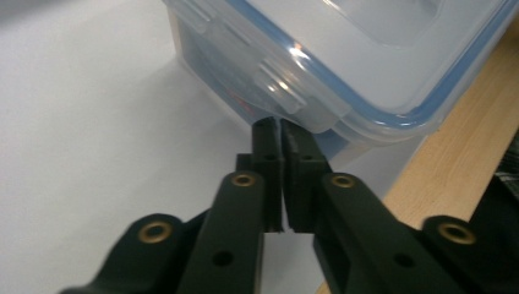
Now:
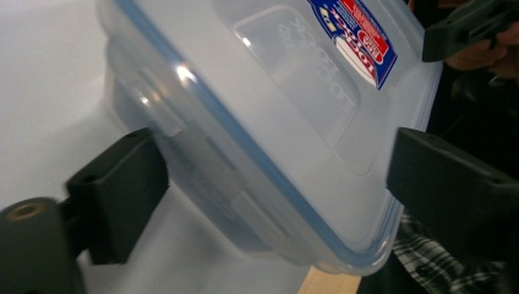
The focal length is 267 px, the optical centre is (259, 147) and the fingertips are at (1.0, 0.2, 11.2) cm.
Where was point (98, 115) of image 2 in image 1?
[173, 65]
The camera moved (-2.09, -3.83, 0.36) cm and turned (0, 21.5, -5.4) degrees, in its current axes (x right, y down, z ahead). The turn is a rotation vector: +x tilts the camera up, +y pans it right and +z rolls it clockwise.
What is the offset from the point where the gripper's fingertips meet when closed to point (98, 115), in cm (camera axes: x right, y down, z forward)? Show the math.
Same point in image 1: (173, 65)
Lens distortion: small
With the camera's turn undone = (173, 65) rotated by (0, -21.5, 5.4) degrees = (51, 32)
Disparity in y = 32 - 115 = -83 px
Pixels from centre = 32 - 147 = -115 px
Depth = (focal length × move down - pixels from centre × move ahead) / disparity = (267 × (-3.83) - (-115) × 0.36) / (-83) = (-1022.61 - (-41.4)) / (-83) = -981.21 / (-83) = 11.8 cm
Right of the camera = (x - centre x) × depth / focal length = (98 - 259) × 11.8 / 267 = -7.1 cm
Down from the camera = (y - centre y) × depth / focal length = (115 - 147) × 11.8 / 267 = -1.4 cm
From the fingertips = (right, down, depth) - fingertips = (-7.1, -1.4, 11.8) - (1.0, 0.2, 11.2) = (-8.1, -1.6, 0.6) cm
Between the fingers? no
